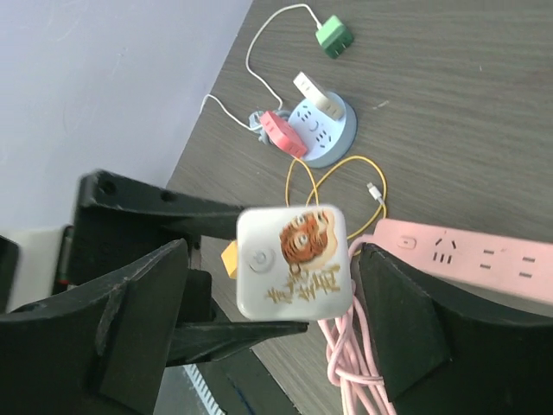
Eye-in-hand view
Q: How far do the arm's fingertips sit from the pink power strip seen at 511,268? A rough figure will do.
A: approximately 226mm
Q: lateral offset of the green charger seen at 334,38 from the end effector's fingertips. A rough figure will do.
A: 81mm to the right
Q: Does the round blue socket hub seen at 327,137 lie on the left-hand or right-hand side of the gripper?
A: right
